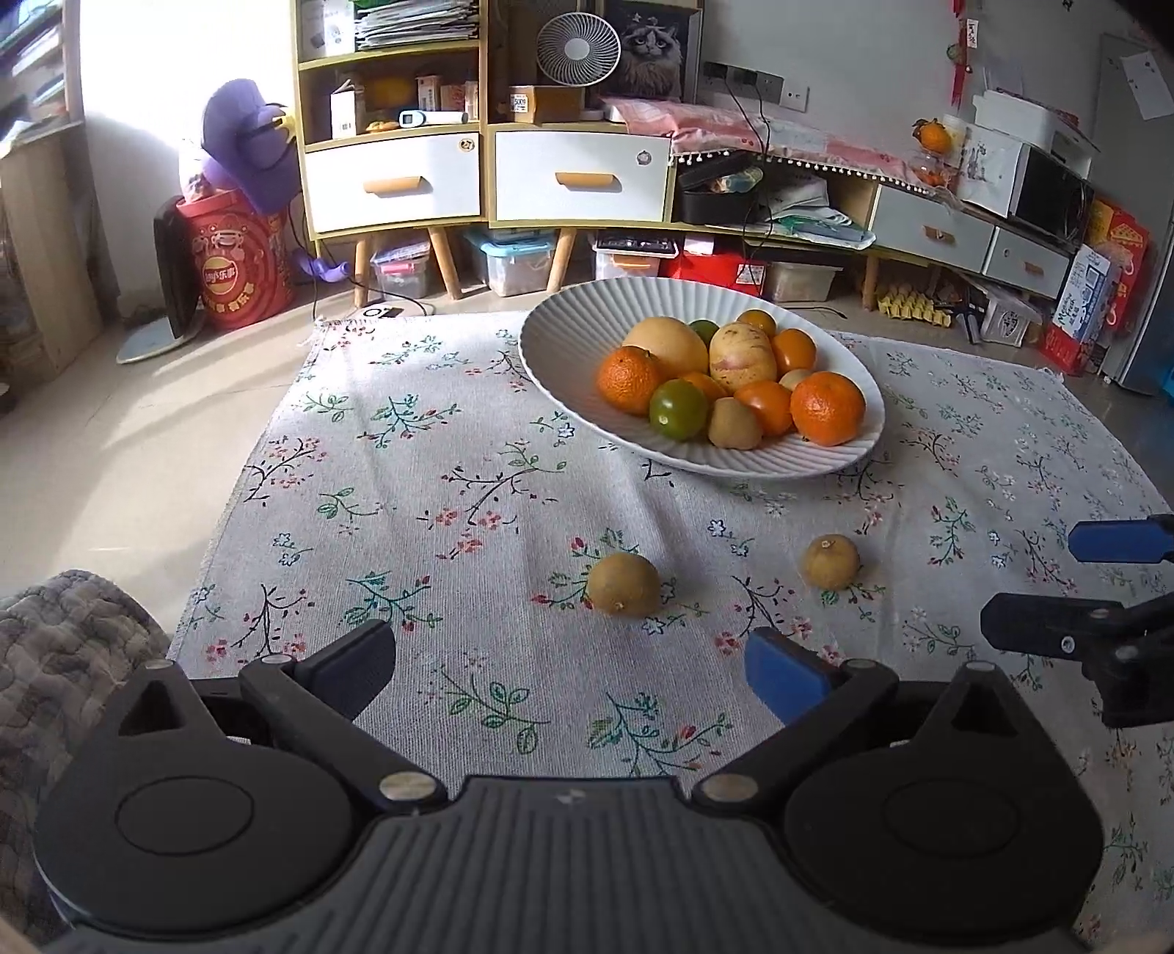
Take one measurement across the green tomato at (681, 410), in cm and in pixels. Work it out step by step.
Physical size ≈ 2.8 cm
Endpoints: (650, 403), (707, 417)
Apparent size = √((707 − 650)² + (417 − 403)²) = 59 px
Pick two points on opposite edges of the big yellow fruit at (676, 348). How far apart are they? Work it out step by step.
Physical size ≈ 4.7 cm
Endpoints: (638, 323), (708, 370)
Apparent size = √((708 − 638)² + (370 − 323)²) = 84 px
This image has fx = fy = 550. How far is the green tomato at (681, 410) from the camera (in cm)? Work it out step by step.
Distance = focal length × physical size / apparent size = 550 × 2.8 / 59 = 26.1 cm
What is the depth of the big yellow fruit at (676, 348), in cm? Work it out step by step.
Distance = focal length × physical size / apparent size = 550 × 4.7 / 84 = 30.8 cm
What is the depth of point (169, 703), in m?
0.07
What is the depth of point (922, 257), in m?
1.11
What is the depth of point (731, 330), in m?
0.28
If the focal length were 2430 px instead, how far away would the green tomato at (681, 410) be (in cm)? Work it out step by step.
Distance = focal length × physical size / apparent size = 2430 × 2.8 / 59 = 115.3 cm
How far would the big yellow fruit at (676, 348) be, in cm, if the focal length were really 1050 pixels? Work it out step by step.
Distance = focal length × physical size / apparent size = 1050 × 4.7 / 84 = 58.8 cm
